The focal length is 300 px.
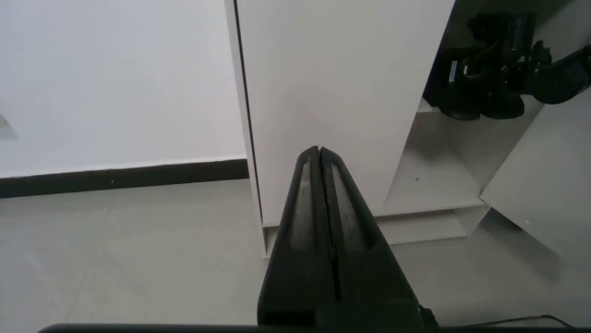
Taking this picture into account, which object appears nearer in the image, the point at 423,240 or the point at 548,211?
the point at 548,211

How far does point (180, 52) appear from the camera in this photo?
21.70 inches

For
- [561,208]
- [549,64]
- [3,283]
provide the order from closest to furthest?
[549,64] < [561,208] < [3,283]

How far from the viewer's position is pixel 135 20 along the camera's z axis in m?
0.510

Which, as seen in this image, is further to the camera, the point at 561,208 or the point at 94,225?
the point at 94,225

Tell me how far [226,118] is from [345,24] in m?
0.404

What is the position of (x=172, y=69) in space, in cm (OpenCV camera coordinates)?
(-23.5, -18.9, 57.1)

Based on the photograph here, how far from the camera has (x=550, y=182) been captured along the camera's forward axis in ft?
1.574

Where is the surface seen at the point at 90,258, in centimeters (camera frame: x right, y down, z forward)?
(-44.1, 19.3, 63.7)

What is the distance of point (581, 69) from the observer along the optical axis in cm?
32.5

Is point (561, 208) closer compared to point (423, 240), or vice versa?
point (561, 208)

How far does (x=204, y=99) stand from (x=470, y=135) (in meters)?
0.566

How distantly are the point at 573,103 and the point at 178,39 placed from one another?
24.76 inches

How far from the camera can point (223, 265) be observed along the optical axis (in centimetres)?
63.5

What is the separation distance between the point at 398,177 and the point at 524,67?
31.2 cm

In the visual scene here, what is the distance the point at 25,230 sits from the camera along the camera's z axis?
0.671 meters

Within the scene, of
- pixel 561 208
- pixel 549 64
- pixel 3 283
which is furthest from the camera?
pixel 3 283

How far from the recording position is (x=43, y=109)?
0.592m

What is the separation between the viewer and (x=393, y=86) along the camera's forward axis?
373 millimetres

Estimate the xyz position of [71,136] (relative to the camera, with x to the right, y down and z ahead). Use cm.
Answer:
(-48.1, -6.9, 63.8)

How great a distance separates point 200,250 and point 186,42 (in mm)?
422

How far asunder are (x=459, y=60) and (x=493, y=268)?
0.481m

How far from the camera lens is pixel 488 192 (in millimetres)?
582
